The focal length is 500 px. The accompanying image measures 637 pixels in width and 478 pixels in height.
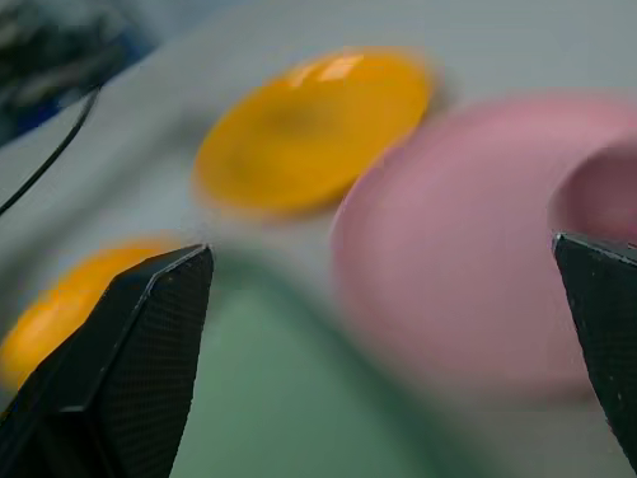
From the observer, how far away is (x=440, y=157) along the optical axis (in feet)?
1.03

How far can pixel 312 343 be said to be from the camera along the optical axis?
0.26 metres

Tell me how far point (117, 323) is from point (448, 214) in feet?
0.79

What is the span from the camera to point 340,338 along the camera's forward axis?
25.6 cm

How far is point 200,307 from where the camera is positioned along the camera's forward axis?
9.5 cm

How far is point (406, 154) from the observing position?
31.5cm

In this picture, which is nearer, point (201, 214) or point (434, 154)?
point (434, 154)

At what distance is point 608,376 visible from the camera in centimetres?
8.2

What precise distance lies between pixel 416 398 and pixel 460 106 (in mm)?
222

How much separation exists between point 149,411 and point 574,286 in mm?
78

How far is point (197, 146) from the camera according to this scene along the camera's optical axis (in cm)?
47.2

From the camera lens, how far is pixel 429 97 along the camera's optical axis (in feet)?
1.22

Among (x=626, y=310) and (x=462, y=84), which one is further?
(x=462, y=84)

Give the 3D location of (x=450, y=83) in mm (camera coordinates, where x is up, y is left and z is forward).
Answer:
(120, -102, 379)

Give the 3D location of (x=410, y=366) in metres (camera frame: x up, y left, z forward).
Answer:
(-0.059, -0.042, 0.231)

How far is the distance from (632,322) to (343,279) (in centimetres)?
21.0

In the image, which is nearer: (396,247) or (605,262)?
(605,262)

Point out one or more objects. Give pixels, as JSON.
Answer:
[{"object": "pink plate", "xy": [471, 268]}]
